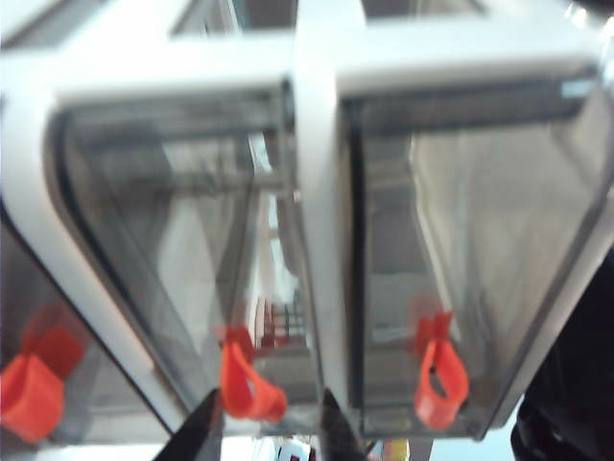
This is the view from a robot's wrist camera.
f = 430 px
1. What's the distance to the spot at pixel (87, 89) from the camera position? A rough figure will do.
8 cm
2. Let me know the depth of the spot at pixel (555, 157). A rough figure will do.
9 cm
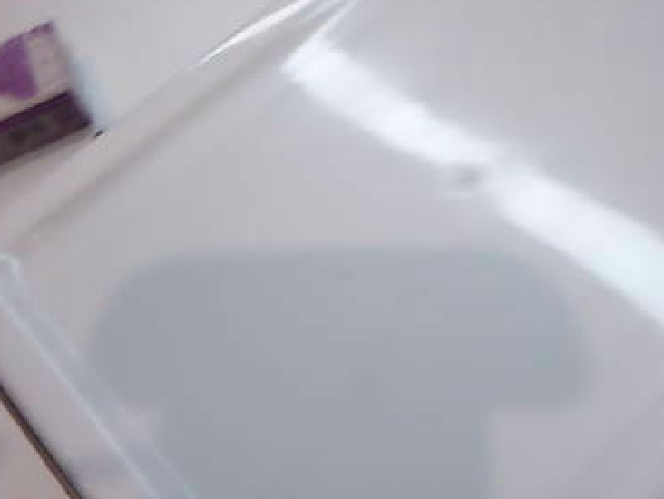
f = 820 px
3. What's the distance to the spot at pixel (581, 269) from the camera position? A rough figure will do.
13 cm
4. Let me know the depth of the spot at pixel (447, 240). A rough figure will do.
13 cm
